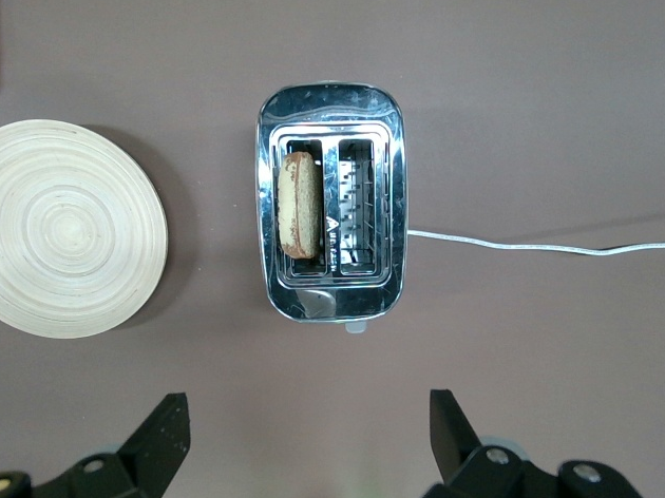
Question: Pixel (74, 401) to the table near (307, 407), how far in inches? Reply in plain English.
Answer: About 14.5 inches.

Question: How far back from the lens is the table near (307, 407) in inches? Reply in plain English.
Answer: Estimated at 25.5 inches.

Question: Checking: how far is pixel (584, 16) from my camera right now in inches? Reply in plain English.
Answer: 22.1 inches or so.

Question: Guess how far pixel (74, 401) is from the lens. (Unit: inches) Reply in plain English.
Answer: Estimated at 25.3 inches.

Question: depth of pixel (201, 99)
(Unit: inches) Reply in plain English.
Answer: Looks like 22.6 inches.

